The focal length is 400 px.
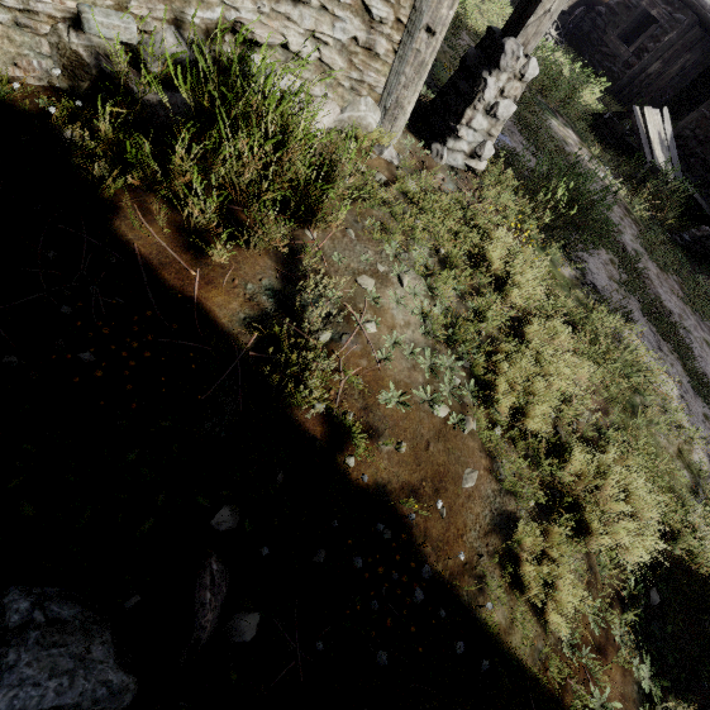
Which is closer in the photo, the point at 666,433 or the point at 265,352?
the point at 265,352

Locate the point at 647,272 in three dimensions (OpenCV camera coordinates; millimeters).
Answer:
(4542, -1286, 6281)

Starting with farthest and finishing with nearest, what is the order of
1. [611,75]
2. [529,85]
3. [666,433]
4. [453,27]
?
[611,75] → [529,85] → [453,27] → [666,433]

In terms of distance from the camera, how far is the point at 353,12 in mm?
3163

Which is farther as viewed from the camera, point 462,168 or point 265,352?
point 462,168

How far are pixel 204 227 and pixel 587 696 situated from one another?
3628 mm

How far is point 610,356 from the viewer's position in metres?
4.23

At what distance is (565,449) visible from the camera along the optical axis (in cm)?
347

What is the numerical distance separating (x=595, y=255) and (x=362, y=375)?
14.7 ft

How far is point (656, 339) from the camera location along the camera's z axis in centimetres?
519

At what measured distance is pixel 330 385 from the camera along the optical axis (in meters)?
2.59

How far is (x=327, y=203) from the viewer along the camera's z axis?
129 inches

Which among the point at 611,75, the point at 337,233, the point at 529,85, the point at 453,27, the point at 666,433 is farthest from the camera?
the point at 611,75

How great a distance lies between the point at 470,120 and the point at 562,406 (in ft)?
10.6

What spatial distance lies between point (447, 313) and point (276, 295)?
1.49m

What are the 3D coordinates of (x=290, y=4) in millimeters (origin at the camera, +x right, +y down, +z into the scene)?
(-488, -2633, 2935)

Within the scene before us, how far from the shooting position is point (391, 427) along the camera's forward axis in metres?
2.70

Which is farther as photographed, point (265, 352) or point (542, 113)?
point (542, 113)

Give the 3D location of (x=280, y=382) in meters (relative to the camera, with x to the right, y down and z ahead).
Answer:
(-0.46, 0.17, 2.49)

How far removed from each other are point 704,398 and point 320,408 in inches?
205

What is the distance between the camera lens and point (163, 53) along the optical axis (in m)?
2.72

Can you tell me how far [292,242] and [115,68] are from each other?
5.11ft

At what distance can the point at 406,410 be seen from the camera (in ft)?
9.22
